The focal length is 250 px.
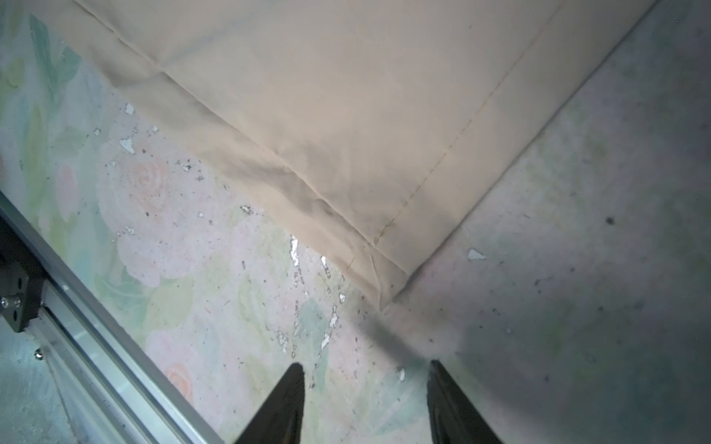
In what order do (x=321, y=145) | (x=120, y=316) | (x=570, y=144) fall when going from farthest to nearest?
(x=120, y=316)
(x=321, y=145)
(x=570, y=144)

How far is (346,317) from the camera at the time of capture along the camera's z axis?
0.411 feet

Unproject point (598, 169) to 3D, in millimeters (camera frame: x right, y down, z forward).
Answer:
(83, -20, 87)

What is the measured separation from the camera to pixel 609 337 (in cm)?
9.1

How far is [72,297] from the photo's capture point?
0.212 metres

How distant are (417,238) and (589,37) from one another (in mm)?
87

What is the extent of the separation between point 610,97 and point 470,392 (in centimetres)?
11.7

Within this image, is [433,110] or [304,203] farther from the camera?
[304,203]

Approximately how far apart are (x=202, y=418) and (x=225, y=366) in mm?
47

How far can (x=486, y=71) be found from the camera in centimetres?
9.5

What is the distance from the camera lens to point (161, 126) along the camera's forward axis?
15.4cm

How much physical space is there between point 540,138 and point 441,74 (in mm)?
44

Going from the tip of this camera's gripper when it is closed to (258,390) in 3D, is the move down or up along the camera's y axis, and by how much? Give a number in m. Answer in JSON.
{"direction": "down", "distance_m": 0.039}

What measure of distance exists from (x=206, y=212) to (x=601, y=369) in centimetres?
19.9

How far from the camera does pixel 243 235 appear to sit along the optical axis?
143 millimetres

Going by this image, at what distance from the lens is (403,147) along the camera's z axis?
107mm

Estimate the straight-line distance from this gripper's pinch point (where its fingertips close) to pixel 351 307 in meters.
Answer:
0.033

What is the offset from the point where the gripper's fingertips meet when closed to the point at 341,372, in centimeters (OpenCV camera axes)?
(-0.9, 1.8, 3.5)

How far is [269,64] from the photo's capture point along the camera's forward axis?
12.1 centimetres

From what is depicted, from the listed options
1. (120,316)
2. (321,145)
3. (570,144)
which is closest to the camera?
(570,144)

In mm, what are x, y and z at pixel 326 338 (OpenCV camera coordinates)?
(-18, 53, 130)

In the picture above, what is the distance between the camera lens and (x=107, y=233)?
0.187 meters

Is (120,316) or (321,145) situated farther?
(120,316)

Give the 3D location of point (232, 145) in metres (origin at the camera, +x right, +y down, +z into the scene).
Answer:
(-0.070, -0.043, 0.136)

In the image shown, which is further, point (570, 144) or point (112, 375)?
point (112, 375)

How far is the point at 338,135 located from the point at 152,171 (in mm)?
135

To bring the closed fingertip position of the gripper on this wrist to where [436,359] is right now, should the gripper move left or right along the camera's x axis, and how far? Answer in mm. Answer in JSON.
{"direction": "right", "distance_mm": 34}
